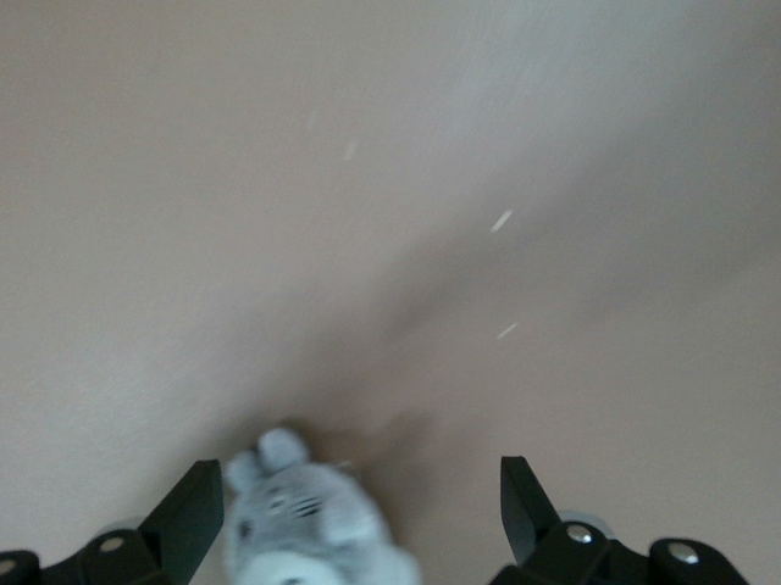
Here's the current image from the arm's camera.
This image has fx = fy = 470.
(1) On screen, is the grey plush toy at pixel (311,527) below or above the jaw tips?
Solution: below
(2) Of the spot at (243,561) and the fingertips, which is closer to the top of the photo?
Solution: the fingertips
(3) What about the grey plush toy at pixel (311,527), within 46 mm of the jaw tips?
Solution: no
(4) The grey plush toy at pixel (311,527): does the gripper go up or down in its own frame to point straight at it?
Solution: down
